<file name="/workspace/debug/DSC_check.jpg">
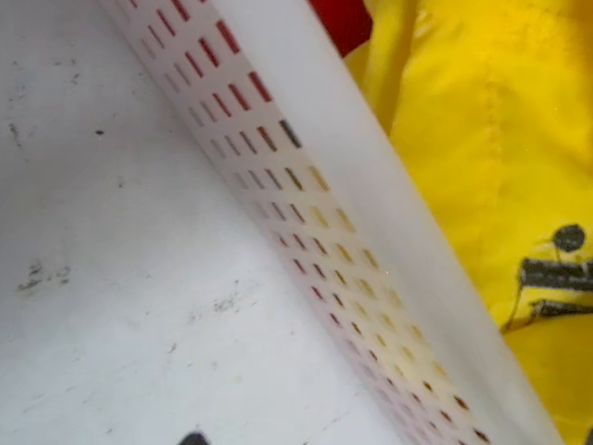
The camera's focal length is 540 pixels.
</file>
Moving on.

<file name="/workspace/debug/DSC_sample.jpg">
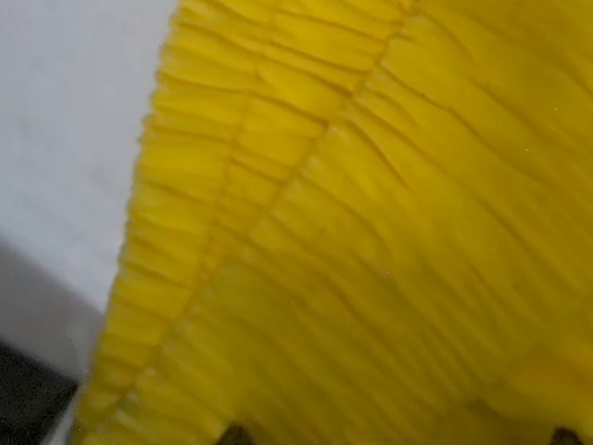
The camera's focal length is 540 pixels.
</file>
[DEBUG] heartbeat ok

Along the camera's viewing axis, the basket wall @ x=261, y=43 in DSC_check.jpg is 7.6 centimeters out.
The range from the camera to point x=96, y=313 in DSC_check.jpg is 16.2 centimeters.
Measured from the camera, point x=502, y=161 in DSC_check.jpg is 10.4 centimeters away.
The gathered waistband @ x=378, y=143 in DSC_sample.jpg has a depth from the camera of 8.6 centimeters.
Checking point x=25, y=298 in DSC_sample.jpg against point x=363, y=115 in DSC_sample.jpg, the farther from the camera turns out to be point x=25, y=298 in DSC_sample.jpg.
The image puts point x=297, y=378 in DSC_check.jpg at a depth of 19.5 centimeters.
